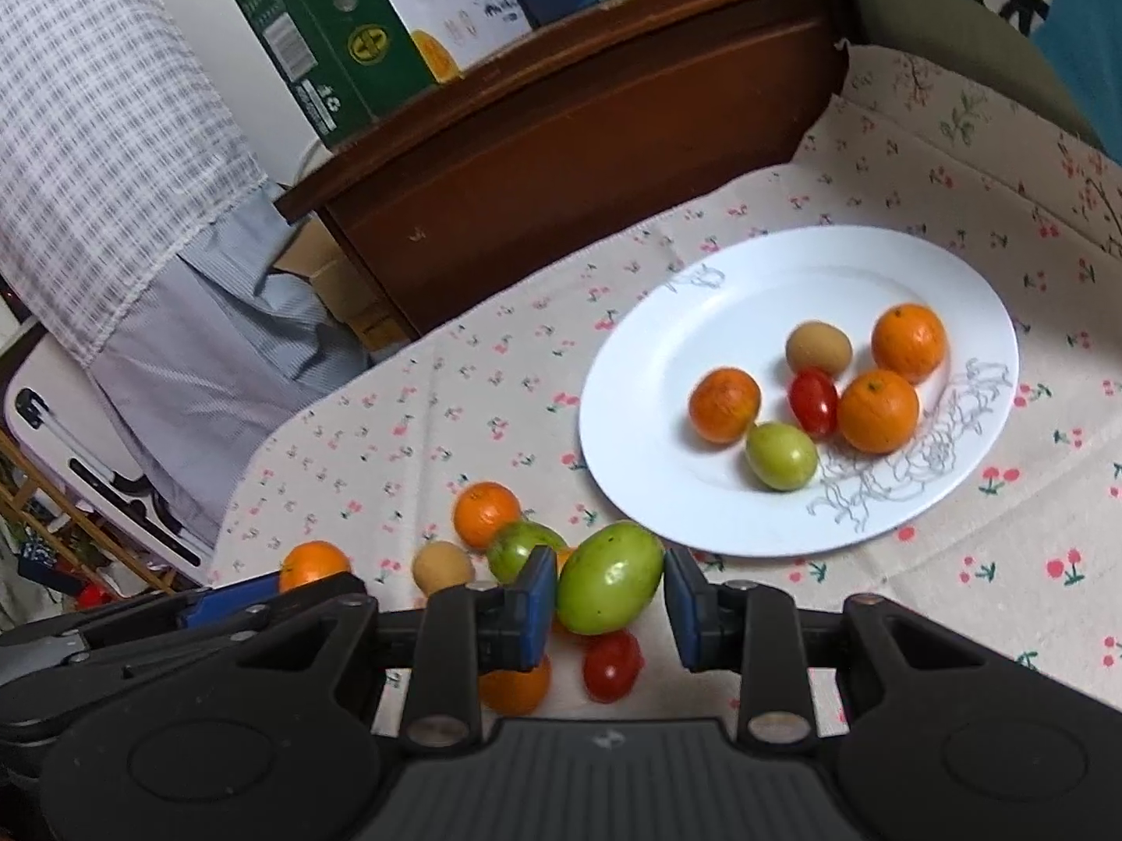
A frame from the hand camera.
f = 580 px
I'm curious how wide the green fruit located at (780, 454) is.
27 mm
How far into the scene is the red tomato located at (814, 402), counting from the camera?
216 mm
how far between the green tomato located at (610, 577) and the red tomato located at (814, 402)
116 mm
